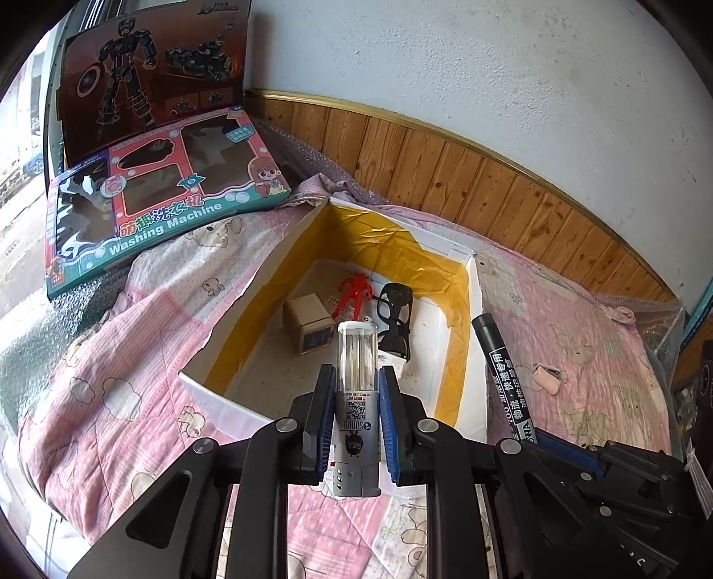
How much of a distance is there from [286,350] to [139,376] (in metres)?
0.19

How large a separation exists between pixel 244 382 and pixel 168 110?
58.1 cm

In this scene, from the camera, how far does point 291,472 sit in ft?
0.22

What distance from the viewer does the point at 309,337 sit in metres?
0.30

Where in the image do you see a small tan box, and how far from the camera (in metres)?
[310,323], 0.303 metres

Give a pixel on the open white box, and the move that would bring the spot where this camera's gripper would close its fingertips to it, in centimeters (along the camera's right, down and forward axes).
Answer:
(464,285), offset (15.0, -5.7, 22.9)

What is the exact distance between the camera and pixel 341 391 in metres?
0.12

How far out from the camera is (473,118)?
1.510 feet

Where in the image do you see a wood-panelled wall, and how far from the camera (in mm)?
(490, 187), 551 mm

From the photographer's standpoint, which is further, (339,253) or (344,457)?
(339,253)

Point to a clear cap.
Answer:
[357,356]

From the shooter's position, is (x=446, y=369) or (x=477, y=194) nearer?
(x=446, y=369)

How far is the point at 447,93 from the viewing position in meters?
0.44

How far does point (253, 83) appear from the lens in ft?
1.60

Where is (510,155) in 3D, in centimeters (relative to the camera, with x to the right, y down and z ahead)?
(35.3, -33.6, 49.0)

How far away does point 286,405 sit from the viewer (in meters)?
0.27

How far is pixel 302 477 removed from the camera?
66 mm

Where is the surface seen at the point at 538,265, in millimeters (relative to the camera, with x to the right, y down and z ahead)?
(499, -100, 628)

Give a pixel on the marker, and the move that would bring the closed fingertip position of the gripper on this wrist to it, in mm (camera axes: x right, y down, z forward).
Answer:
(499, 370), offset (80, 3, 4)

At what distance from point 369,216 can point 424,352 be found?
20.5 cm

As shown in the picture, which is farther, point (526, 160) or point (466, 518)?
point (526, 160)

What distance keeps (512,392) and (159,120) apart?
2.341 ft
